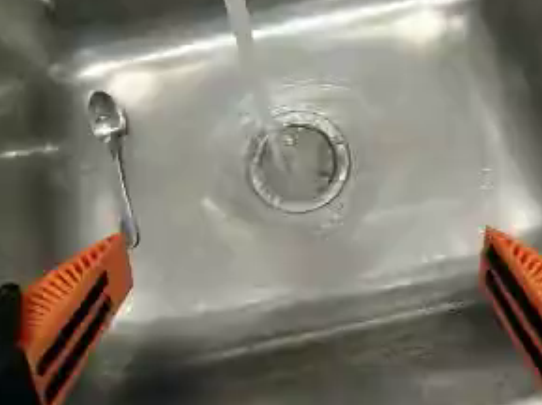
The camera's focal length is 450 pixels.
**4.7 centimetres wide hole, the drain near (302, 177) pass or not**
No.

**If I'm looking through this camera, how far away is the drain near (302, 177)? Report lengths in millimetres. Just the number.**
494

